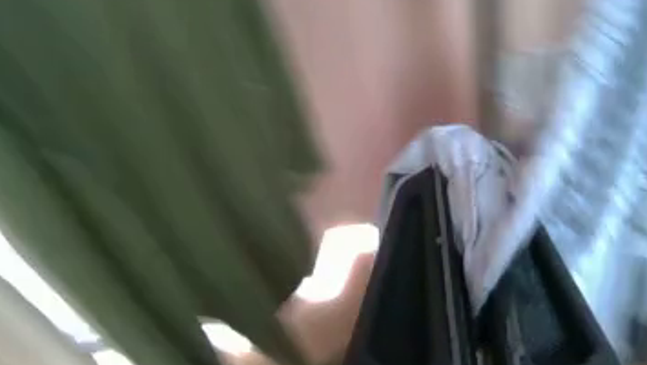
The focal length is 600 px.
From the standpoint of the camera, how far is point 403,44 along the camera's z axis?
89.8 centimetres

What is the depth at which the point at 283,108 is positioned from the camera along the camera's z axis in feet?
1.984

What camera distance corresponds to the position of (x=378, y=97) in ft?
3.040

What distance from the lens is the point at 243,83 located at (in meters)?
0.541

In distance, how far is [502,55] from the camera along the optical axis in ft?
3.293

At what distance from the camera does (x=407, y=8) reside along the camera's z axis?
2.823 feet

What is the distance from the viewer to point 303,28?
795 mm

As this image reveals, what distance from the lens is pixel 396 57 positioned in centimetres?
90.3

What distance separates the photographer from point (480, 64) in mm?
999
